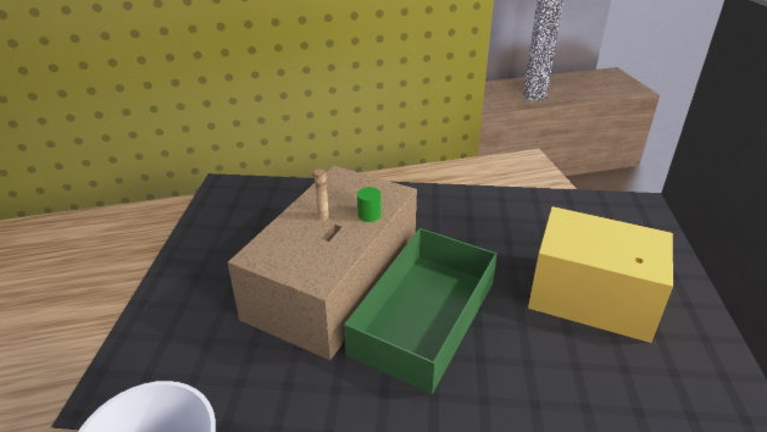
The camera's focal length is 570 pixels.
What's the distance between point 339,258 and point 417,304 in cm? 10.6 cm
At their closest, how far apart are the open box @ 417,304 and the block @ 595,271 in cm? 4.1 cm
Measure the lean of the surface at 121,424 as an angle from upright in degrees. 10°
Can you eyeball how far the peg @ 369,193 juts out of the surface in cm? 2.6 cm
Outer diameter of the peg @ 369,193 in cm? 2.4 cm
